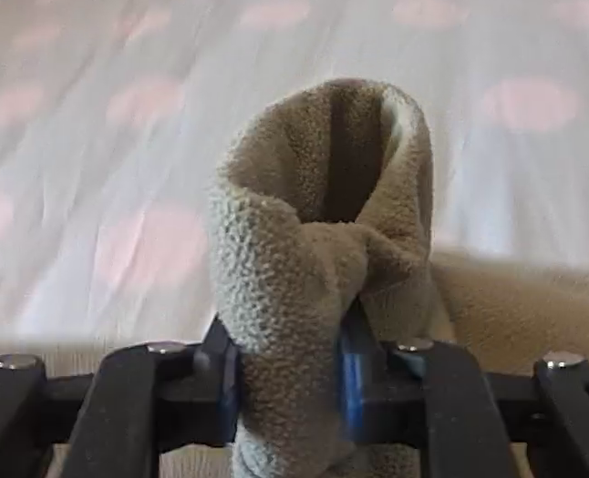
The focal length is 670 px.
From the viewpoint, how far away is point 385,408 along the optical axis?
95mm

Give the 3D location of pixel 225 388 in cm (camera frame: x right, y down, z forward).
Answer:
(-1.0, 2.3, 10.1)

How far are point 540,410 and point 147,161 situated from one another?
0.430 meters

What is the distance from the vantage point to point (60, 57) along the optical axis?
67.2 centimetres

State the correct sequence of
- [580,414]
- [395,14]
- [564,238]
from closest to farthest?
[580,414] → [564,238] → [395,14]

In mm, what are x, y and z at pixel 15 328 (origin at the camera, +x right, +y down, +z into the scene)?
(-162, 55, 376)

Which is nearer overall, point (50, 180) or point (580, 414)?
point (580, 414)

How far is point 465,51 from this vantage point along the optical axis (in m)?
0.532

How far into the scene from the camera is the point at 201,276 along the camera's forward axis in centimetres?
38.5

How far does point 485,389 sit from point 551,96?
424 mm

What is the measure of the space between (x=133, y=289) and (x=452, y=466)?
13.17 inches

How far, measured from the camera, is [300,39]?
600 mm

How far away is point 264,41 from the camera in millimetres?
607

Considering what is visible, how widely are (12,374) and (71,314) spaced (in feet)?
1.003

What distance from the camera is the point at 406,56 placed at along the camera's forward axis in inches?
21.30

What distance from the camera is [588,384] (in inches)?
3.47

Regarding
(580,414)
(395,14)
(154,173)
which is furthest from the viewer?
(395,14)

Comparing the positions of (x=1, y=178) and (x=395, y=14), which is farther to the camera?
(x=395, y=14)

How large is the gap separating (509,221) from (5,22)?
718mm

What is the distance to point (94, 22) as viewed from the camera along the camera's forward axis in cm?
73.4

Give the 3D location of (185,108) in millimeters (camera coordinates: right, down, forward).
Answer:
(-87, -103, 536)

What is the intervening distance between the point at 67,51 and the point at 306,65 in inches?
11.21

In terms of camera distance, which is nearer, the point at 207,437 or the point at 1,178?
the point at 207,437
